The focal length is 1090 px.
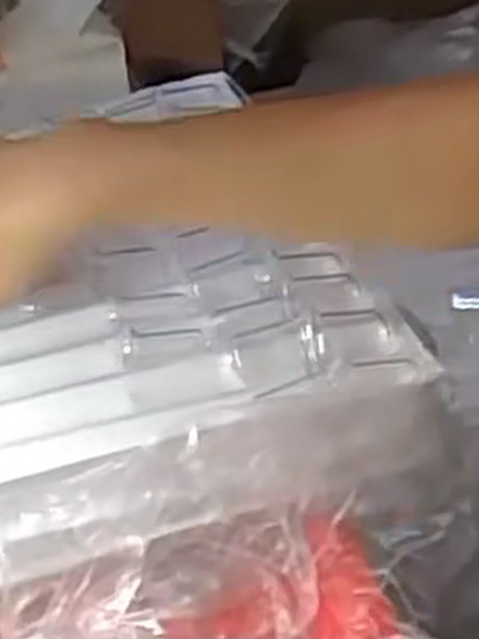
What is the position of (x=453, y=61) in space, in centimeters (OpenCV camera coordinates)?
(16.9, -20.5, 88.9)

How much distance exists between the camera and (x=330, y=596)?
45.1 cm

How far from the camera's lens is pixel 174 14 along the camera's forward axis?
154.4cm

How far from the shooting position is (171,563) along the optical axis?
1.468ft

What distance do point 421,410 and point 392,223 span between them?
8.1cm

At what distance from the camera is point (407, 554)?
445mm

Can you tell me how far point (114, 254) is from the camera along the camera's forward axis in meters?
0.519

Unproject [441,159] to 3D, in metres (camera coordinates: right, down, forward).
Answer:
(0.074, -0.059, 0.411)

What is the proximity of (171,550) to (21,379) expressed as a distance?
98mm

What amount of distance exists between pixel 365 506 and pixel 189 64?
1.248 m

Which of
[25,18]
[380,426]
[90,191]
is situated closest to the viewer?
[90,191]

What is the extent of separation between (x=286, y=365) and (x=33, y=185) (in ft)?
0.445

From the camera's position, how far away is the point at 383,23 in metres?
1.788

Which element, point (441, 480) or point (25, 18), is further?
point (25, 18)

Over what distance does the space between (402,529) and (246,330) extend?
0.106 metres

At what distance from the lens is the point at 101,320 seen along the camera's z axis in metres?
0.492

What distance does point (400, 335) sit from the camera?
0.482 m

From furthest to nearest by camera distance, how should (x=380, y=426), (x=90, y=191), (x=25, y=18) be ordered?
(x=25, y=18)
(x=380, y=426)
(x=90, y=191)

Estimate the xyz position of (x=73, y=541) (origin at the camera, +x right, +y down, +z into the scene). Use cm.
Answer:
(-6.7, 9.0, 43.4)

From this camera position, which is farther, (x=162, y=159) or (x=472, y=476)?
(x=472, y=476)

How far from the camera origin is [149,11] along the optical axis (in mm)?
1526

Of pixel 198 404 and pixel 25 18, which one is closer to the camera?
pixel 198 404

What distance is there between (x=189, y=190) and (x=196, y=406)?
8.8 cm
